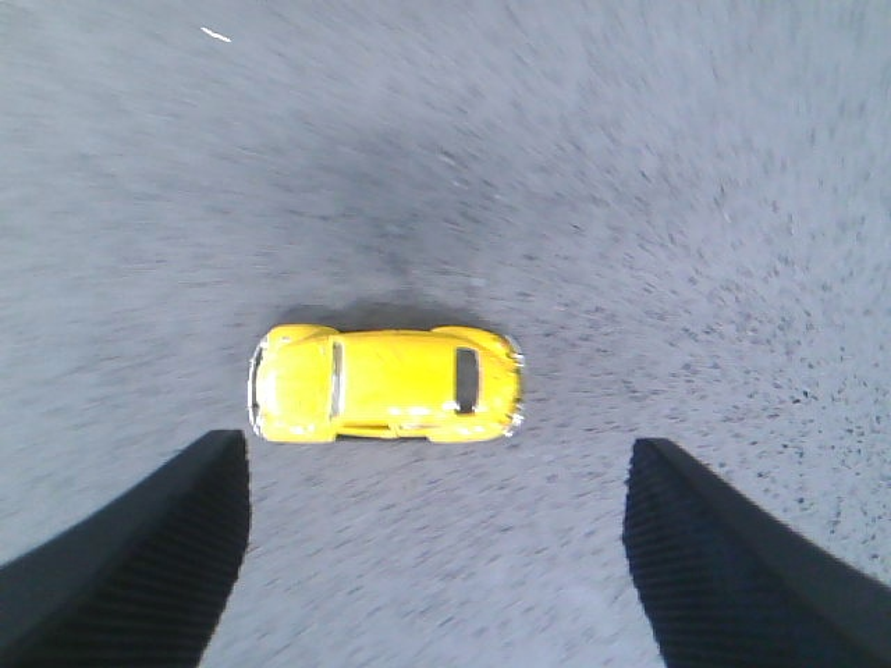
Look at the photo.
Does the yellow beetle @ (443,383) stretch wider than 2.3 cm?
yes
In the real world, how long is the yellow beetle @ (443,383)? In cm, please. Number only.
10.7
